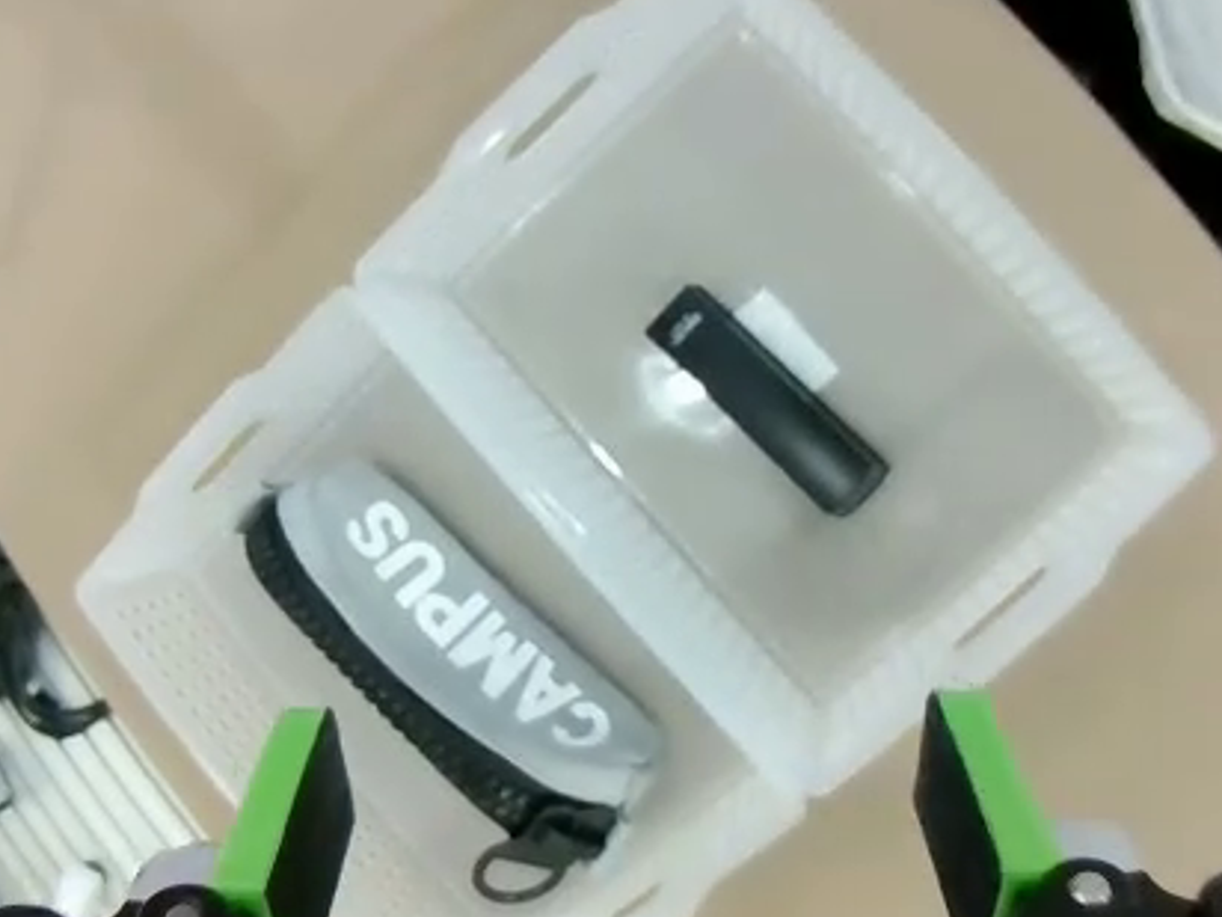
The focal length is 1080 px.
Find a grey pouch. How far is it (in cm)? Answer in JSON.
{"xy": [514, 716], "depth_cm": 44.6}
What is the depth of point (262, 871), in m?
0.102
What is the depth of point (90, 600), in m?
0.462
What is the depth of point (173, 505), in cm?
47.0
